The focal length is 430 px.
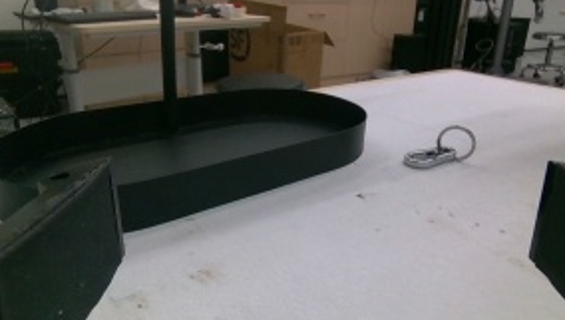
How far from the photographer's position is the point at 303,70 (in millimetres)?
2391

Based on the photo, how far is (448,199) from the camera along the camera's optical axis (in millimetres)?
297

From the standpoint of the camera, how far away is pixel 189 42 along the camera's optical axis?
191.3cm

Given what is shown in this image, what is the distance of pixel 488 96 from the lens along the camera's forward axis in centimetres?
57.3

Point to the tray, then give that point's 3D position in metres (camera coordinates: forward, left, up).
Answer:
(189, 179), at (0.259, 0.055, -0.012)

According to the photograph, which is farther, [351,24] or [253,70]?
[351,24]

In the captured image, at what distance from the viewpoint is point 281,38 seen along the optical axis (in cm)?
226.0

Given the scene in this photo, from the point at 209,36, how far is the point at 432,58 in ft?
4.610

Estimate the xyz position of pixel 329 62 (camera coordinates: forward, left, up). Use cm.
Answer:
(322.9, -35.0, 73.1)

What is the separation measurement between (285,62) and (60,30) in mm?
1173

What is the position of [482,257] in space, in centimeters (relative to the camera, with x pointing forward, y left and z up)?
(23.4, -10.8, -5.3)

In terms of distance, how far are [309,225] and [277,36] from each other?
213.7 cm

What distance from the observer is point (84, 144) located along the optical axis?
35.8cm

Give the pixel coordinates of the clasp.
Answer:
(440, 152)

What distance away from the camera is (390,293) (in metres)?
0.206

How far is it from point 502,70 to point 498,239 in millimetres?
3905

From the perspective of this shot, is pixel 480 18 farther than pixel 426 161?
Yes

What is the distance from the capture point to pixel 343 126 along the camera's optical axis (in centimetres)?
41.6
